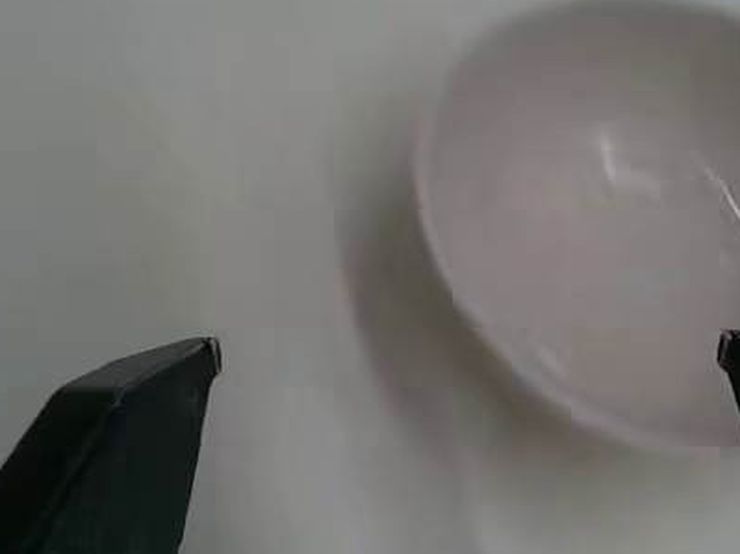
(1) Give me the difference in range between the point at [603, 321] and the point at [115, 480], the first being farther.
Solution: 5.4 in
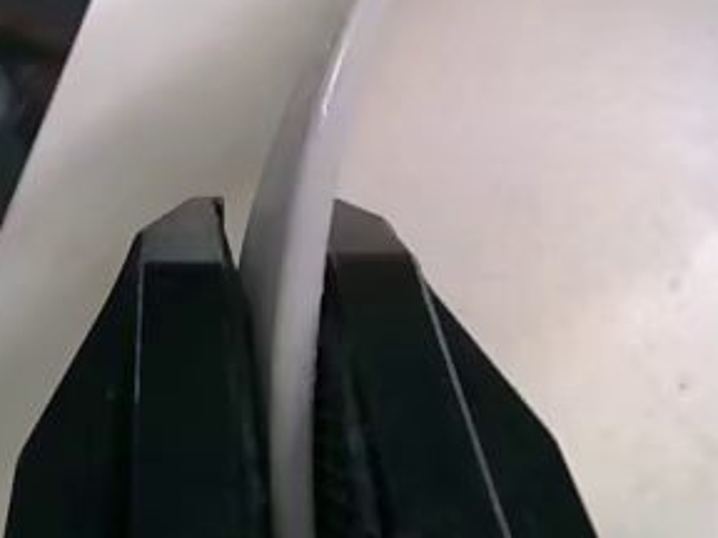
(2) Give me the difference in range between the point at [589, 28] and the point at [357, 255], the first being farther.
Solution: 2.2 in
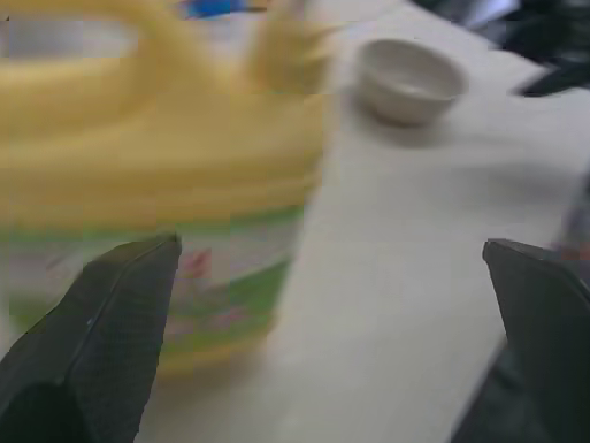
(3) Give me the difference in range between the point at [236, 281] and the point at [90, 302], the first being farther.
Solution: 5.6 in
